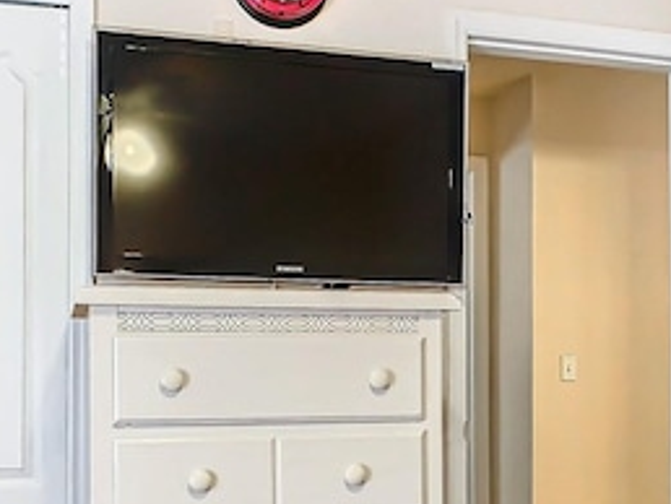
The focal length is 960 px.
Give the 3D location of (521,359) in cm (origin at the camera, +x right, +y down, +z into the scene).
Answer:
(86, 52, 456)

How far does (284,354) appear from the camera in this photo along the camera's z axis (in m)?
2.03

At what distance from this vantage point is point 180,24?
2.64 metres

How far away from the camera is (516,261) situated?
15.2 ft

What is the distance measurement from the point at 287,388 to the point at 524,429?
2697 millimetres

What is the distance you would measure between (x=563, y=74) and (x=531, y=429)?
5.36 feet

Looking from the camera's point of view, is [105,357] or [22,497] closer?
[105,357]

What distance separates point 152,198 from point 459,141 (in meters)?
0.84

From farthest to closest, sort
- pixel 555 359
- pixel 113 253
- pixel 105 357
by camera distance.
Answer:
1. pixel 555 359
2. pixel 113 253
3. pixel 105 357

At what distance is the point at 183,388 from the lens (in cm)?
194

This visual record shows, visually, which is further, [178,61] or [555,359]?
[555,359]

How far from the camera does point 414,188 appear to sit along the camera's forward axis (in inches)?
102

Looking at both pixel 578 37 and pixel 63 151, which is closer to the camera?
pixel 63 151

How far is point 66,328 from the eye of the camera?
8.06ft

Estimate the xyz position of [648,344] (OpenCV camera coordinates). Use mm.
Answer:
(1479, 455, 4694)

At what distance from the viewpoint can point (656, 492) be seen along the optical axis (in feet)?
15.1

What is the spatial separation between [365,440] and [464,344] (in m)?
0.86

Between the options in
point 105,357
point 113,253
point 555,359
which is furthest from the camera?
point 555,359

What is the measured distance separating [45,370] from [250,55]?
3.15ft

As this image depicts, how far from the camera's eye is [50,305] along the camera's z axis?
96.4 inches

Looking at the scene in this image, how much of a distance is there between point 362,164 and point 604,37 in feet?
3.33

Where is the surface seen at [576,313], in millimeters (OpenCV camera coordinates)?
(1107, 299, 4573)

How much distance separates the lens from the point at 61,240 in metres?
2.47
